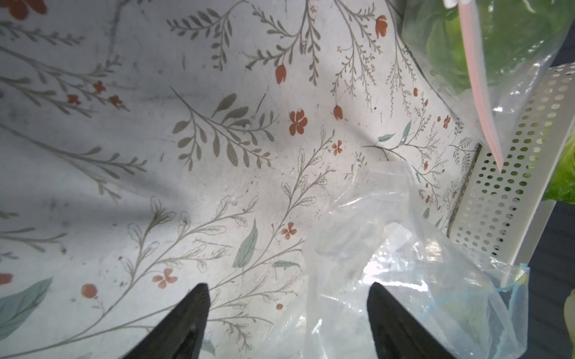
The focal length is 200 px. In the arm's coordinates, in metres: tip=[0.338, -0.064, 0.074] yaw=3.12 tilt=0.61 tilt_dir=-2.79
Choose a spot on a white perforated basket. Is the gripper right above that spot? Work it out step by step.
White perforated basket: pixel (498, 211)
Going straight down, the gripper lands at: (243, 238)
Offset right in the image ≈ 0.377 m
Offset up in the image ≈ -0.050 m, after correcting for the viewing angle (in raw pixels, the point is above the landing spot)
Image right, in the arm's axes = (cos(yaw), sin(yaw)) = (cos(3.12), sin(3.12)) = (-1.000, 0.022)
Image up, in the arm's axes = (-sin(yaw), cos(yaw)) = (-0.022, -1.000)
Move = offset right × image right + offset up × image up = 0.377 × (-1.000, 0.022) + (-0.050) × (-0.022, -1.000) = (-0.376, 0.058) m
New position = tip + move = (0.338, -0.064) + (-0.376, 0.058) = (-0.038, -0.006) m
Length of the move = √((-0.376)² + 0.058²) = 0.380 m
Lined up (within 0.02 m)? 0.380 ≥ 0.02, so no
